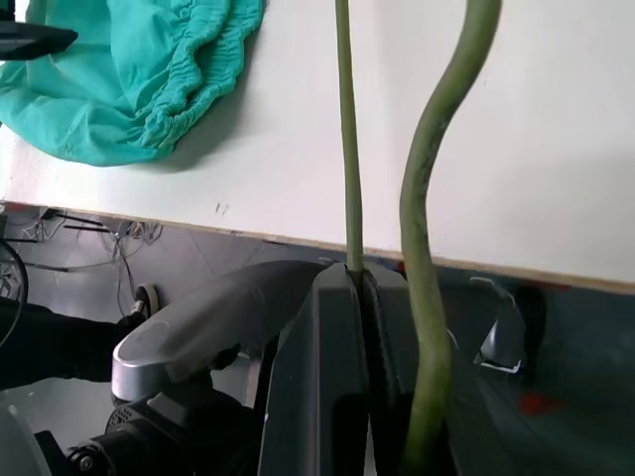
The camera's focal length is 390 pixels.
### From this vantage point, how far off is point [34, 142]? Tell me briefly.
Maybe 25.7 cm.

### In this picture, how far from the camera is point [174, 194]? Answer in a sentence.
The depth is 22.4 cm.

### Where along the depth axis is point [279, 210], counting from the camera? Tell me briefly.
Approximately 17.6 cm.

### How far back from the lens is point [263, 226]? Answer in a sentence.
That's 18.0 cm.

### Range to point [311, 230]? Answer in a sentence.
It's about 16.4 cm away.

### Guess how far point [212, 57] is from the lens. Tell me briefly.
Close to 19.3 cm.

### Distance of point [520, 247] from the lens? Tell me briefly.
Roughly 11.6 cm from the viewpoint.

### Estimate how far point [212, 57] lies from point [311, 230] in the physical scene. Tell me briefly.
approx 10.4 cm

